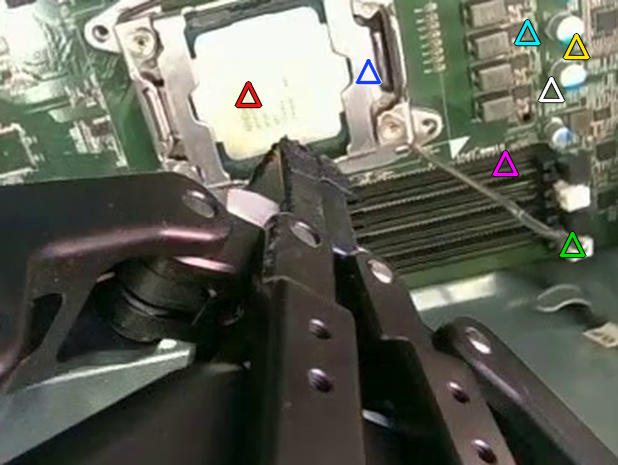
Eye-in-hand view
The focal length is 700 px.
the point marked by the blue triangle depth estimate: 8.6 inches
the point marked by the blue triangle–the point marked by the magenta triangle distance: 2.3 inches
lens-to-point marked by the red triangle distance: 8.5 inches
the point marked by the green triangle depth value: 9.5 inches
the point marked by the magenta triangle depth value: 9.5 inches
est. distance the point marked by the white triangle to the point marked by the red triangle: 3.9 inches
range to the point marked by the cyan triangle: 8.7 inches
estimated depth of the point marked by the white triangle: 9.1 inches
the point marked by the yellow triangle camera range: 8.9 inches
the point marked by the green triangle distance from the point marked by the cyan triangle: 2.8 inches
